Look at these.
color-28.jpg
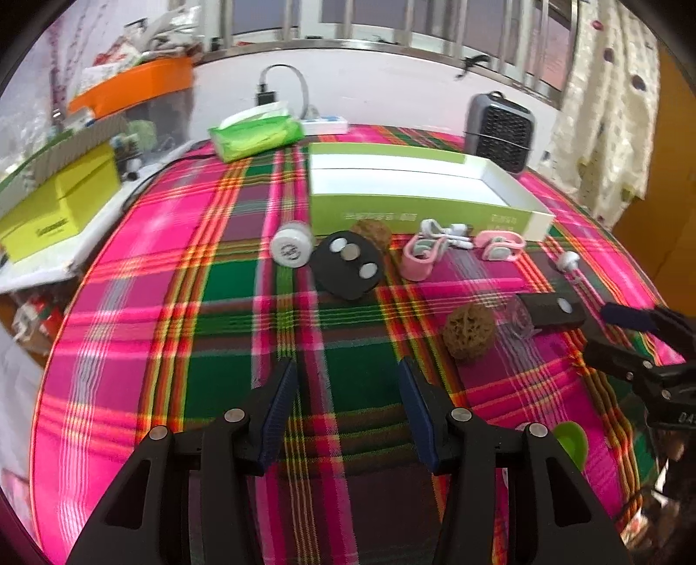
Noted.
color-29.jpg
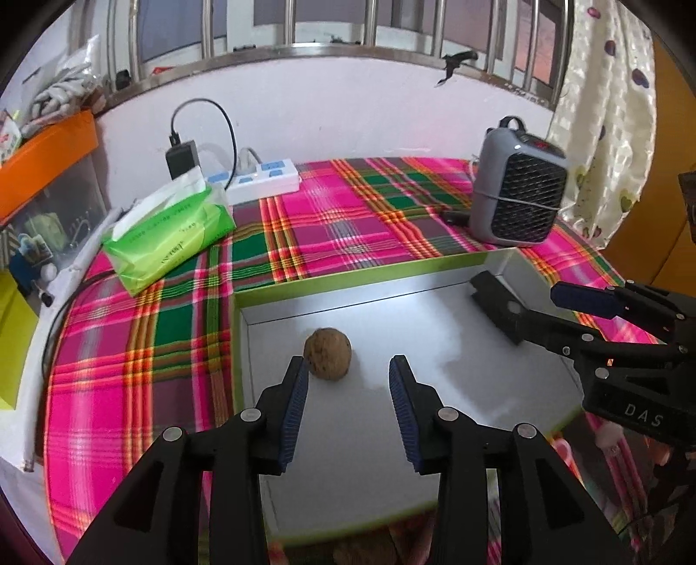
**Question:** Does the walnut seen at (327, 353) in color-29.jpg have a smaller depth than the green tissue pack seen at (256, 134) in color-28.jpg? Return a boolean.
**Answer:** true

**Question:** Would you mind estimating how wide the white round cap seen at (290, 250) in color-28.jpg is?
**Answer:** roughly 27 millimeters

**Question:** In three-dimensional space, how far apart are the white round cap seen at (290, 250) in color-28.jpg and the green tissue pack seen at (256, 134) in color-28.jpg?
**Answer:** roughly 286 millimeters

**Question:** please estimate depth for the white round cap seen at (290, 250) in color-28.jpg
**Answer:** roughly 166 millimeters

